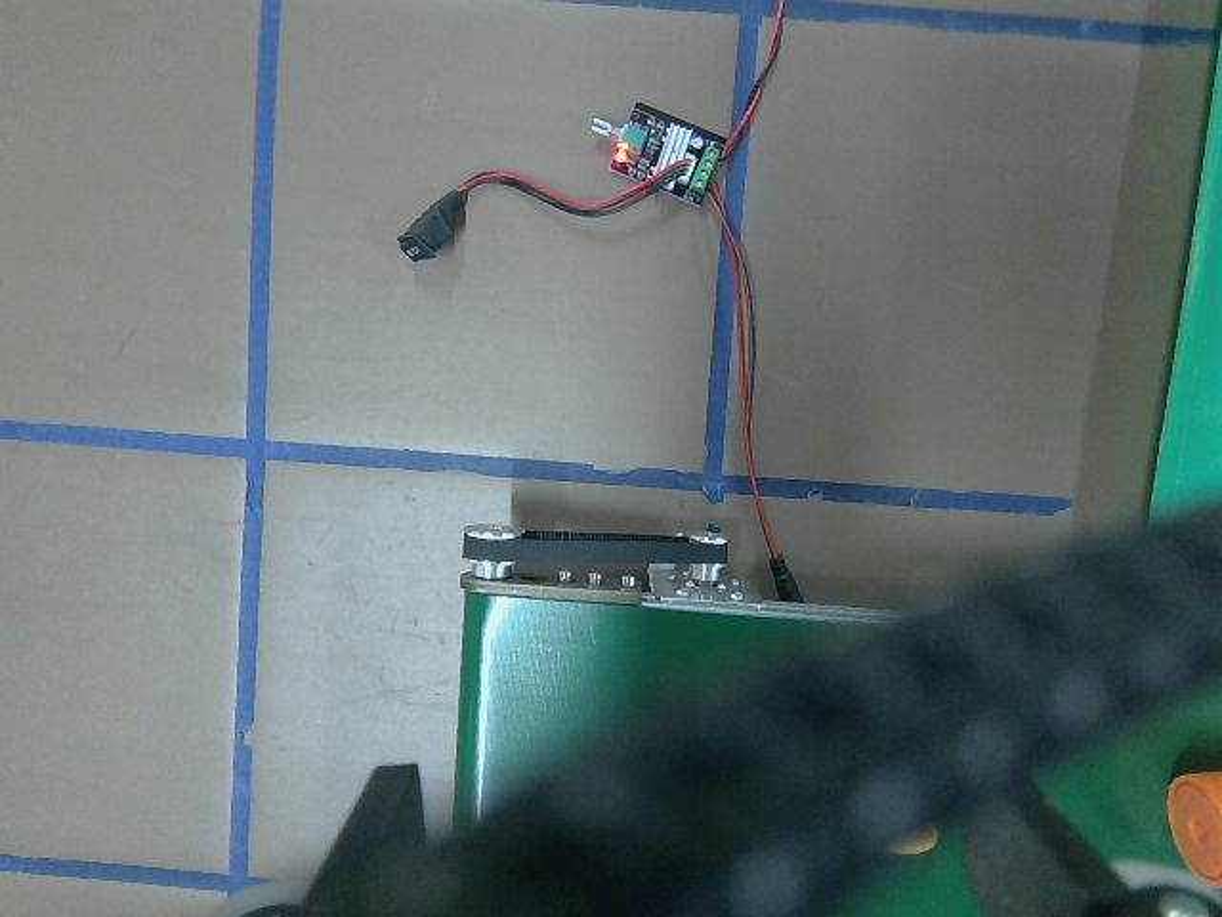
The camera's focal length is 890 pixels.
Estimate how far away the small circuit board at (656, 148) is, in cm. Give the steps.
Actual size ≈ 5.2 cm
Edge pixels: (617, 132), (714, 173)
Size in the image = √((714 − 617)² + (173 − 132)²) = 105 px
Distance = focal length × actual size / size in the image = 890 × 5.2 / 105 = 44.1 cm
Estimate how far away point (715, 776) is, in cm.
11.8
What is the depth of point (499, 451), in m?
0.458
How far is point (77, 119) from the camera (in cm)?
44.7
